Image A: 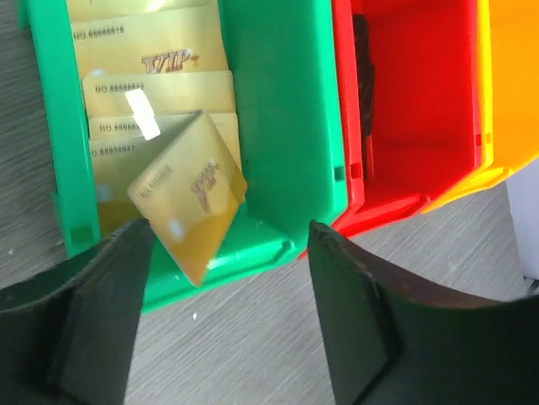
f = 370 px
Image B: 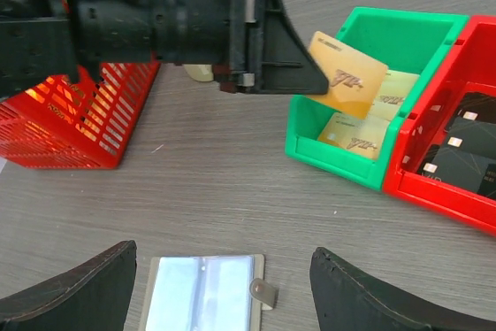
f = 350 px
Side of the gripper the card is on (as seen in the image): right
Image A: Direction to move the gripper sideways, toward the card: left.
